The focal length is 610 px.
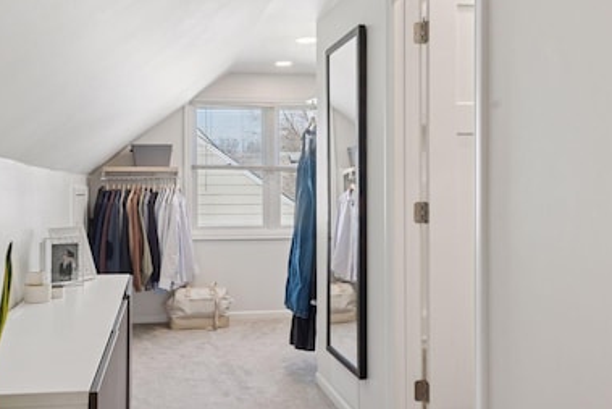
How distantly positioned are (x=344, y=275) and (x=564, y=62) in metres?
1.88

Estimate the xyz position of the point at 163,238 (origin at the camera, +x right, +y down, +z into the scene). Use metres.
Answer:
(-1.26, 0.30, 5.35)

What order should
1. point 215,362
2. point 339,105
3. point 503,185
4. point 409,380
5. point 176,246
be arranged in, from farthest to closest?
point 176,246, point 215,362, point 339,105, point 409,380, point 503,185

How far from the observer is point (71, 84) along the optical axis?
6.58 feet

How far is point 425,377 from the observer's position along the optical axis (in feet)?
8.88

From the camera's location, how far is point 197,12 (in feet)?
7.83

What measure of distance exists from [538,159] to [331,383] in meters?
2.25

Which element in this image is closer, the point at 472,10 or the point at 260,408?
the point at 472,10

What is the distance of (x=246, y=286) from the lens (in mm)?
5853

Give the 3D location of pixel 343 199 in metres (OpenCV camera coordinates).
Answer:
(0.19, -0.03, 3.29)

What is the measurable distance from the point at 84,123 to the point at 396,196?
1.50 metres

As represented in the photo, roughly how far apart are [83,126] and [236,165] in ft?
10.1

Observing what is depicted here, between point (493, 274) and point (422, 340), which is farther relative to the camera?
point (422, 340)

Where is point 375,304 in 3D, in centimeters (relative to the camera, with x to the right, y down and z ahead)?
(32, 46, 290)

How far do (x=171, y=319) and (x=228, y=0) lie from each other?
11.2ft

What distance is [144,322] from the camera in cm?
553

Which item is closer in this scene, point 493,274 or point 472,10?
point 493,274

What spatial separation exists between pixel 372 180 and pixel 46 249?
5.05ft

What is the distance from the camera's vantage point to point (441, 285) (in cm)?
272

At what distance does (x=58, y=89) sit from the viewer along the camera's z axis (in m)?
1.93

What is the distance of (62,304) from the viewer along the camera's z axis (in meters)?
2.33

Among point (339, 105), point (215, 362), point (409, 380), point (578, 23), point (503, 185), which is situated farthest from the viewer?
point (215, 362)

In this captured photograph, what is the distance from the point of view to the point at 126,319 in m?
2.63
